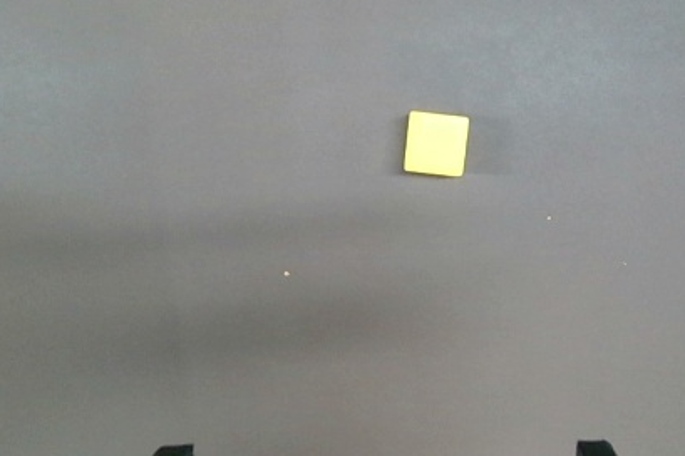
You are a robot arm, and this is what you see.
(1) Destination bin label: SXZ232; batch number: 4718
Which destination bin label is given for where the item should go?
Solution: The destination bin label is SXZ232.
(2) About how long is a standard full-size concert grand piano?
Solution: A concert grand piano is about 2.7 metres long, or roughly 9 feet.
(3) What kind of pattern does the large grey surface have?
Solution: Mostly plain, with faint shadows
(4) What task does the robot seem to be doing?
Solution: Possibly reaching to pick something up
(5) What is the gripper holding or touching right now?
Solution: The gripper doesn't appear to be holding or touching anything.
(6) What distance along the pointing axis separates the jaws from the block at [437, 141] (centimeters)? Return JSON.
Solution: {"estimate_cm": 39.0}
